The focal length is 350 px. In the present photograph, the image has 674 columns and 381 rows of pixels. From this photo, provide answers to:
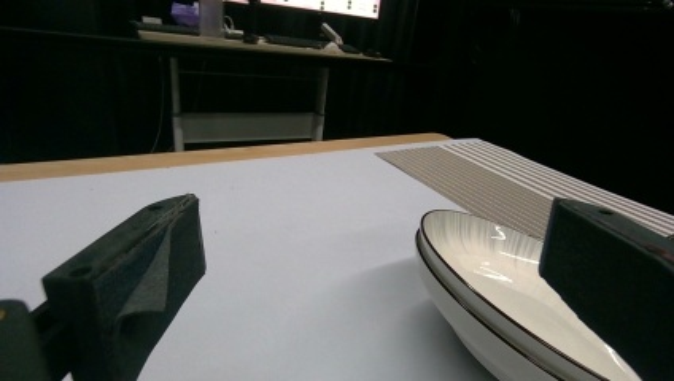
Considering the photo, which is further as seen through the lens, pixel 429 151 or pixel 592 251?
pixel 429 151

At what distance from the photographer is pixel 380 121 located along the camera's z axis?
210.4 cm

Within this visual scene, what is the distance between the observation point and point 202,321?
22.5 cm

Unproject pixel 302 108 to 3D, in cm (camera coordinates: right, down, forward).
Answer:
(-19.1, -45.4, 190.3)

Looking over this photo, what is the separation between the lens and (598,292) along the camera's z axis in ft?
0.24

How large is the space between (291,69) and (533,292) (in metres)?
1.71

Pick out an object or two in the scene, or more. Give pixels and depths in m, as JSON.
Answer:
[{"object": "top plate", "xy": [495, 270], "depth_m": 0.292}]

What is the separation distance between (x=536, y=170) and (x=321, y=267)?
1.528 feet

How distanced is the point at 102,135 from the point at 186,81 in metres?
0.43

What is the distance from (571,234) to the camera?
81 mm

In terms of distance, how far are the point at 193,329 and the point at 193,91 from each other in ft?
5.24

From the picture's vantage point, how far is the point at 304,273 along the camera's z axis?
11.07 inches

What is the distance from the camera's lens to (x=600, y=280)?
0.07 metres

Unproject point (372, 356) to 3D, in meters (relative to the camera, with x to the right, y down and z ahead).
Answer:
(0.022, 0.105, 0.219)

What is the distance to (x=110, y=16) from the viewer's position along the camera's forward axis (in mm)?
1211

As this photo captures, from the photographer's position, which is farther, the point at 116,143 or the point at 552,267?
the point at 116,143

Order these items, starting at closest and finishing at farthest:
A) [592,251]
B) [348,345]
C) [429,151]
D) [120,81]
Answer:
[592,251]
[348,345]
[429,151]
[120,81]

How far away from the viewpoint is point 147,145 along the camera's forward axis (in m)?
1.59
